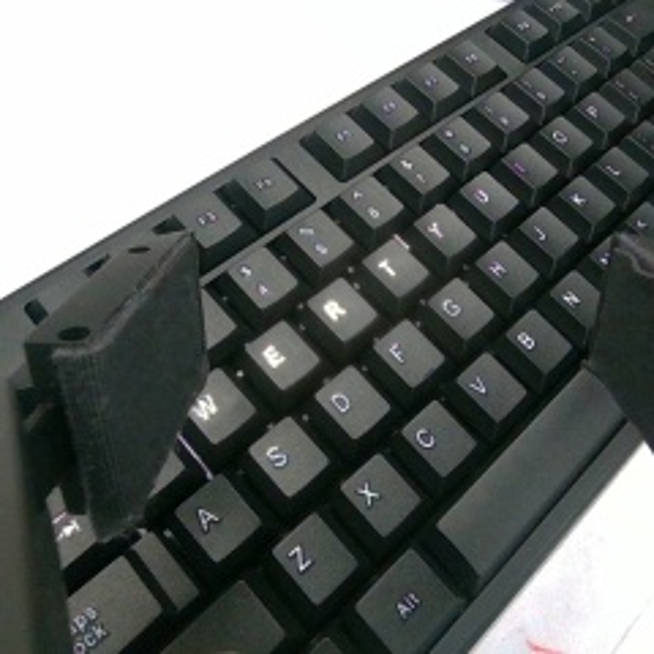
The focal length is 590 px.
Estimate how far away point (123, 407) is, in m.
0.079
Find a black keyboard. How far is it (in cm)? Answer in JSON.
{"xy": [404, 440], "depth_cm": 13.4}
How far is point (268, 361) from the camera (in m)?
0.136
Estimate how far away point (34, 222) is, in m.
0.167
